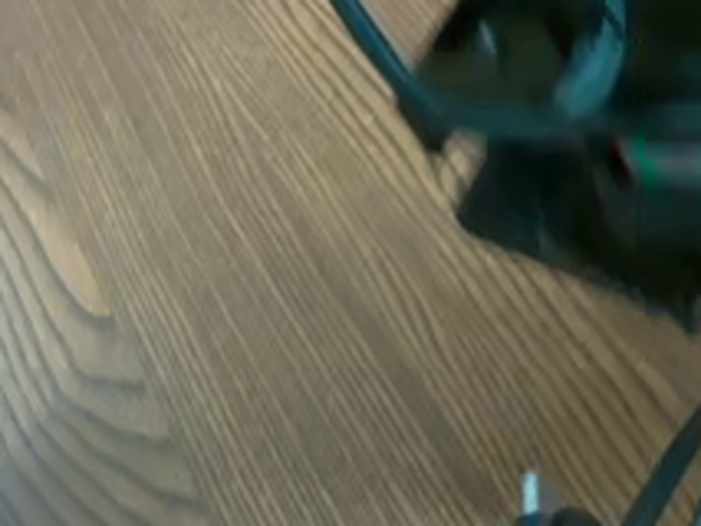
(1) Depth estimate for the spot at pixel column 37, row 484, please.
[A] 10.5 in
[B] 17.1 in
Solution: [B]
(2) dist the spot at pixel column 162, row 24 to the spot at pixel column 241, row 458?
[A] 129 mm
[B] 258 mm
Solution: [B]
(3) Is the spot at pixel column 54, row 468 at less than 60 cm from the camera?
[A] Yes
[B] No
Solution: [A]
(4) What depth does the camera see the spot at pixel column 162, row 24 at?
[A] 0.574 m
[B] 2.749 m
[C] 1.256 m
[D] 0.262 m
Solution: [A]
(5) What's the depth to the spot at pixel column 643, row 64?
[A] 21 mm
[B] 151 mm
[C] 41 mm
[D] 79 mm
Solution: [B]
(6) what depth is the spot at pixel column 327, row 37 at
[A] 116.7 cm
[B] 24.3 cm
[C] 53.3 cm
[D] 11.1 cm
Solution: [C]
